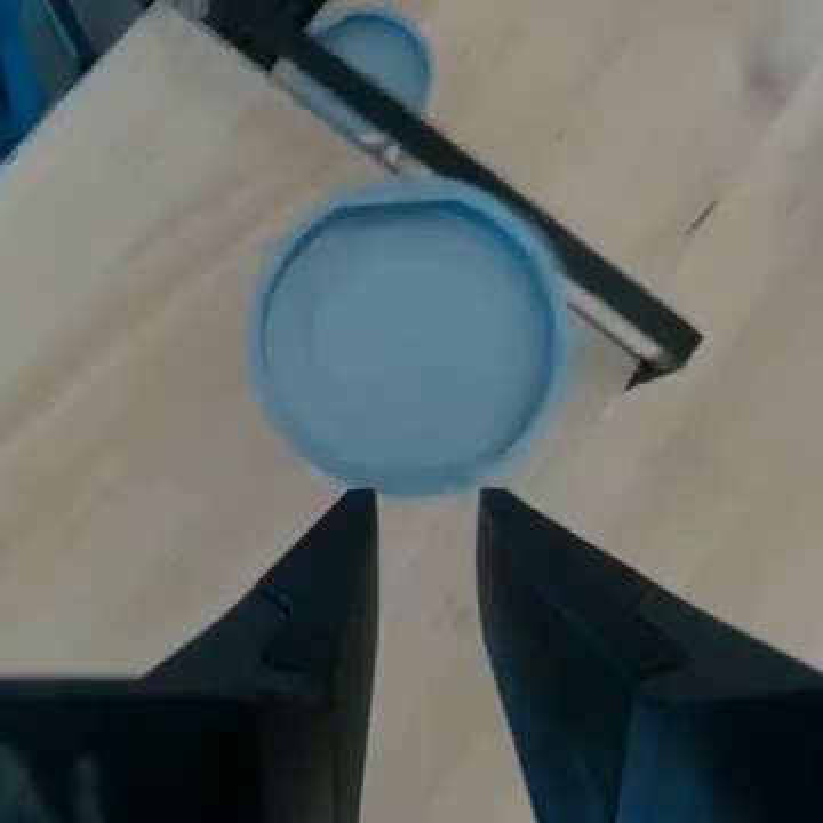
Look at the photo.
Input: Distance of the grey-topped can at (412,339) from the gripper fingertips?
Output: 4.8 cm
